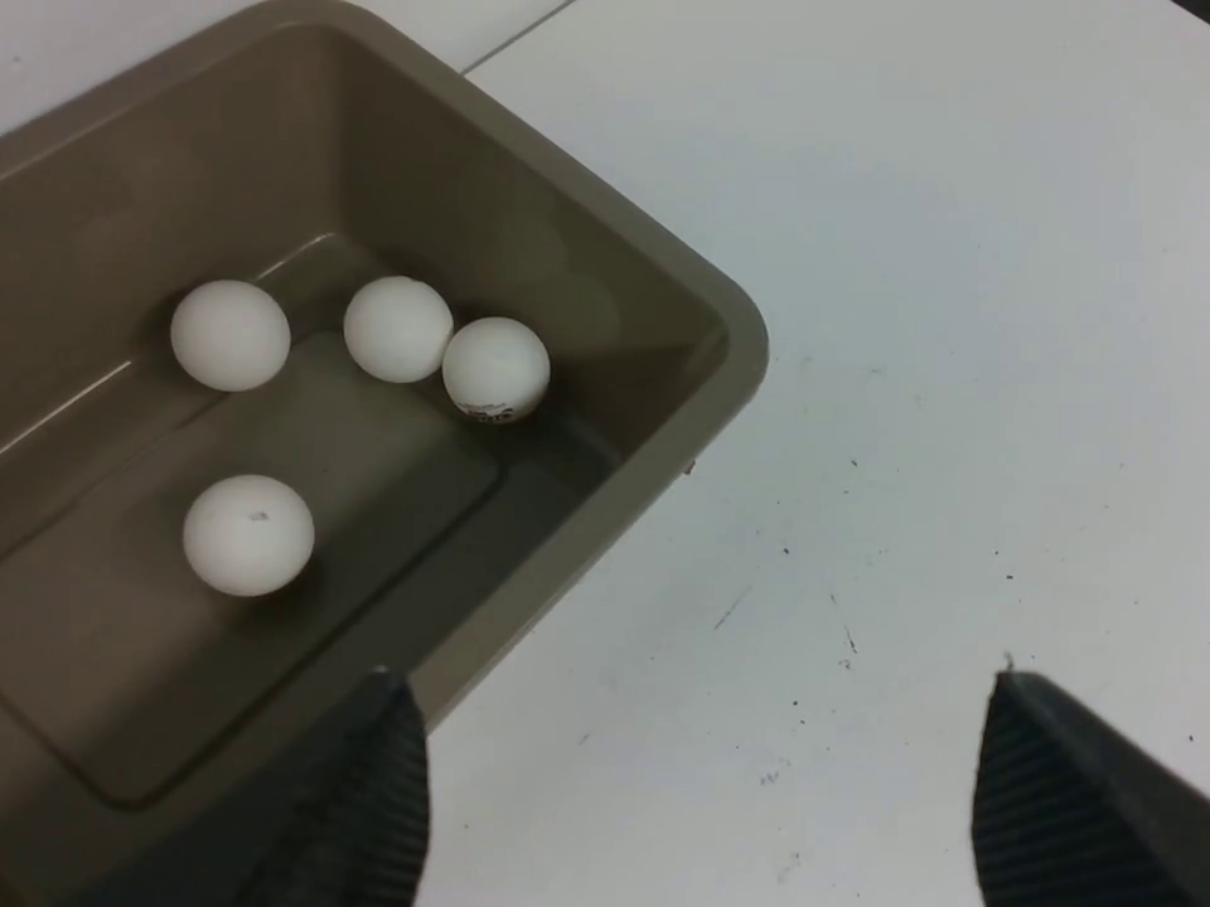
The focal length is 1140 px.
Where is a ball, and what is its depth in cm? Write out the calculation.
Position in the image: (247, 524)
Edge pixels: (248, 475), (248, 596)
Size in pixels = 596 − 475 = 121 px
True size ≈ 4.0 cm
Depth = focal length × true size ÷ size in pixels = 1140 × 4.0 ÷ 121 = 37.7 cm
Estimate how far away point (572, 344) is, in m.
0.44
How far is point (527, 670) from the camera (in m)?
0.40
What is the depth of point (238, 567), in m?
0.37
